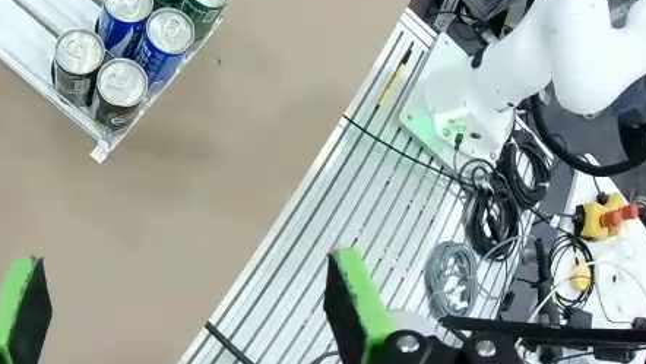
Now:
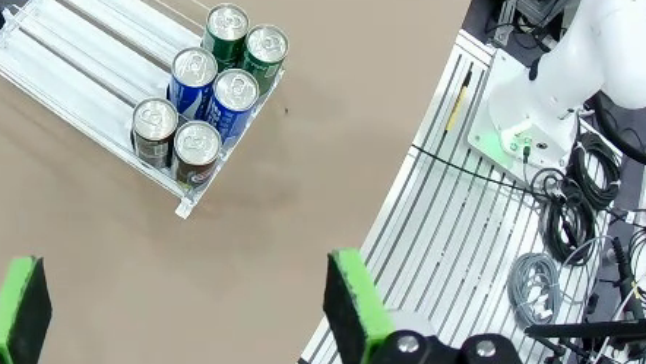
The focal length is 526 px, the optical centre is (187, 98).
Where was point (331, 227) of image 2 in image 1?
[256, 191]
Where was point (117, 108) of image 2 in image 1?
[40, 37]
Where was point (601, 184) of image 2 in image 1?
[529, 184]
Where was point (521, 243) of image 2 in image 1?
[442, 230]
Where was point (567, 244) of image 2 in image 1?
[489, 238]
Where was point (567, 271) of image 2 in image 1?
[486, 265]
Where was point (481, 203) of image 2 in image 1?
[406, 184]
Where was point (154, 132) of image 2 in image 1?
[77, 65]
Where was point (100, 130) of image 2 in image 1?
[19, 59]
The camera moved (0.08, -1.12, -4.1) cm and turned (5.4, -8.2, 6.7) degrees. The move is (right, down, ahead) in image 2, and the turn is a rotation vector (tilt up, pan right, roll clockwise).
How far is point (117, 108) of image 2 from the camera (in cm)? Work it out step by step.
Same point in image 1: (40, 37)
Lens distortion: small
Corrected for the turn = (40, 37) rotated by (-5.4, 8.2, -6.7) degrees = (116, 100)
Parallax in y = 100 − 108 = -8 px, too small to triangulate
Estimated depth ≈ 70.9 cm
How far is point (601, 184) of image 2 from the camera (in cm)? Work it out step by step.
Same point in image 1: (529, 184)
Lens distortion: too large to triangulate
Estimated depth ≈ 86.2 cm
